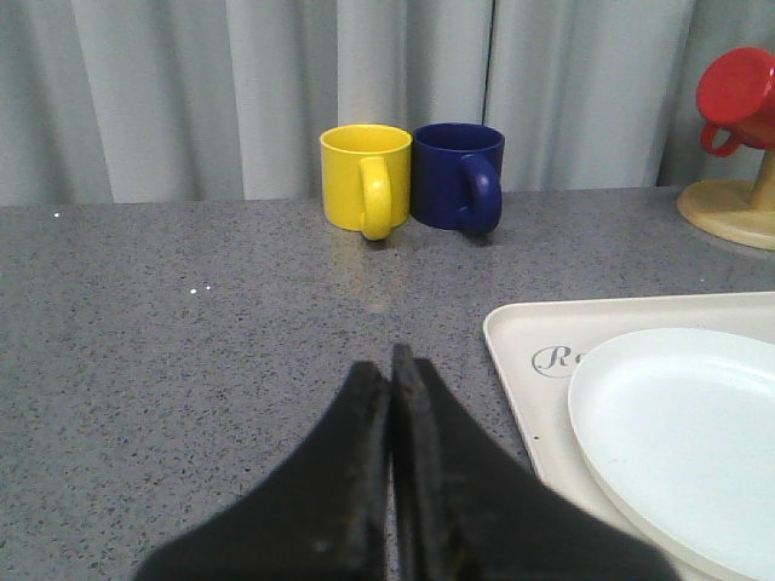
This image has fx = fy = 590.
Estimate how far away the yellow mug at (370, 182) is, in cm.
56.9
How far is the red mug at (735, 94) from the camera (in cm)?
51.9
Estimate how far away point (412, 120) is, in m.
0.635
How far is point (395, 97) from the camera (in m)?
0.609
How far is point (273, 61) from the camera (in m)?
0.580
